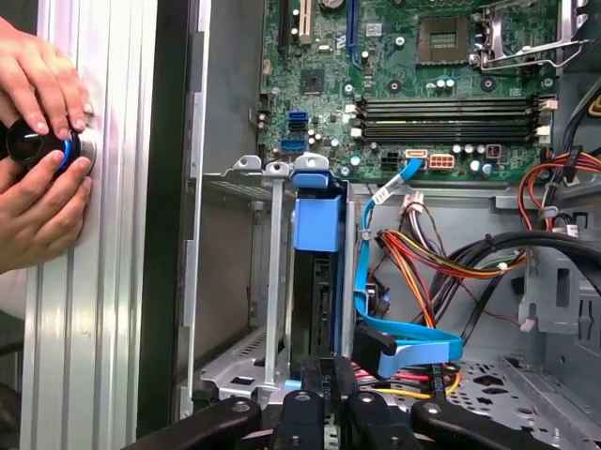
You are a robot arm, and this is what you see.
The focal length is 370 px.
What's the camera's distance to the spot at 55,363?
Maybe 15.9 inches.

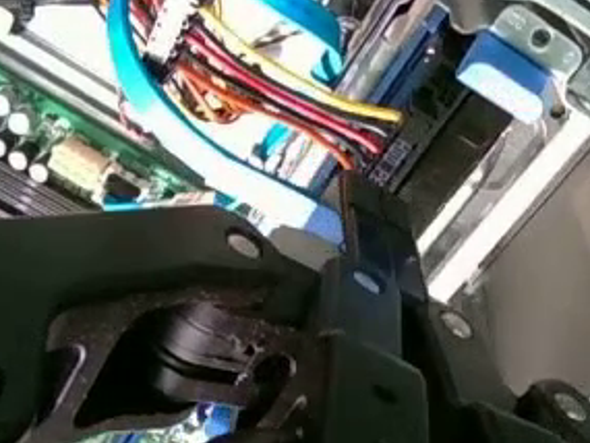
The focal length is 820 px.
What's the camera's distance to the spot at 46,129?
Maybe 13.0 inches.

